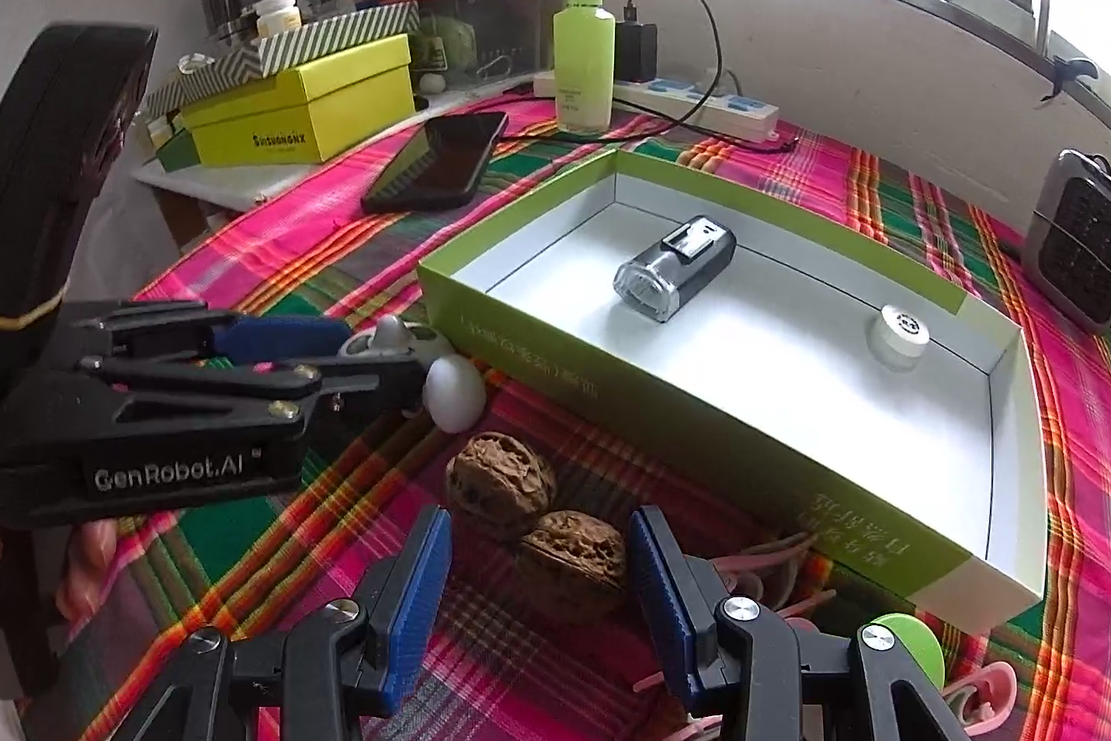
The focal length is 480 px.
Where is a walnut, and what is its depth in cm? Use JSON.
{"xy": [498, 478], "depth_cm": 12.2}
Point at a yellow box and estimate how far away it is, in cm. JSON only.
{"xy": [307, 113], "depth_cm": 32.8}
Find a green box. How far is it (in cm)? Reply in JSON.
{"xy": [916, 474], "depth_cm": 13.5}
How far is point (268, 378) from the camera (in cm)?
10.7
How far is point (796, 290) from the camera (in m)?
0.204
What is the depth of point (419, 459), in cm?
15.7
